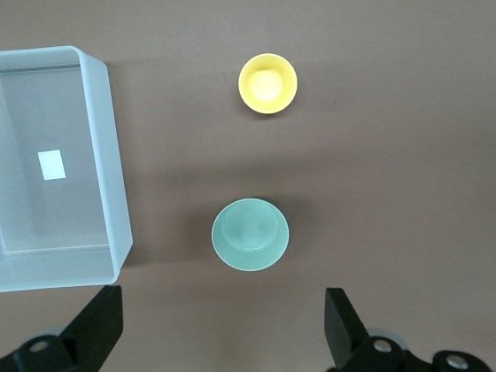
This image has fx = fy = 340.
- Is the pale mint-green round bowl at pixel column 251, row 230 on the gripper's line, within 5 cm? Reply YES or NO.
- NO
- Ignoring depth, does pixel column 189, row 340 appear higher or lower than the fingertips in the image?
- lower
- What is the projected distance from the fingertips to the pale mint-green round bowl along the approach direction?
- 40.9 cm
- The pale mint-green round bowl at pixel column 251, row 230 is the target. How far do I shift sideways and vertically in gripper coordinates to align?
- 1.6 cm right; 8.8 cm down
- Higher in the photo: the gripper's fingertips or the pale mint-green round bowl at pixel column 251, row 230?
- the pale mint-green round bowl at pixel column 251, row 230
